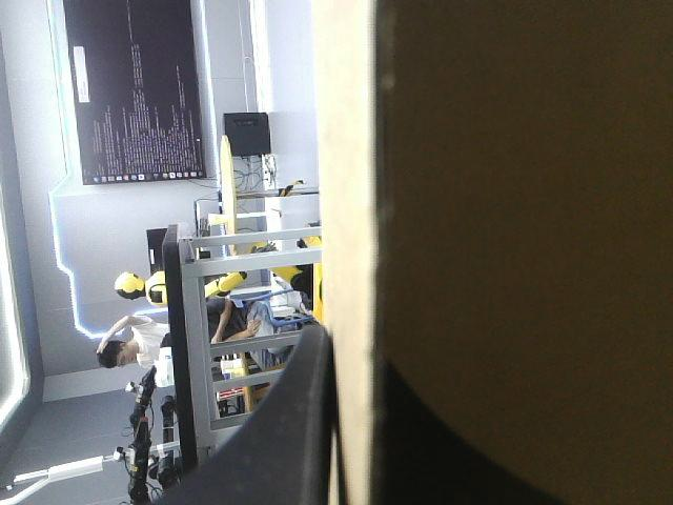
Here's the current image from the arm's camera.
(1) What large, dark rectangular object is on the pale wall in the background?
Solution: A display screen.
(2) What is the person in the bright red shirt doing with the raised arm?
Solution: The person with the raised arm is wearing a white shirt, not a red one, and is holding a hand to the head.
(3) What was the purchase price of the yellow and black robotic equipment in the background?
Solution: Cannot be determined from the photo.
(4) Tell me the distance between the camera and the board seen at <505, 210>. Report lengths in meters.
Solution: around 0.08 metres
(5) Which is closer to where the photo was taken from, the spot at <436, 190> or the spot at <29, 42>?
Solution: the spot at <436, 190>
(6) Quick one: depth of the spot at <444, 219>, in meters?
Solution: around 0.08 metres
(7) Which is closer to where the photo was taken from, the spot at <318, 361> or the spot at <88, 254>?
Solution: the spot at <318, 361>
